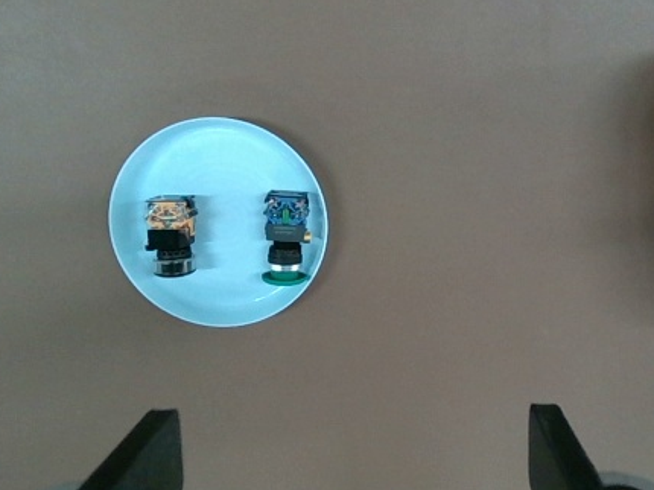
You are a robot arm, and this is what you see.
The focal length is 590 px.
**Question:** What's the actual width across the blue plate near [227, 162], in inches?
**Answer:** 7.2

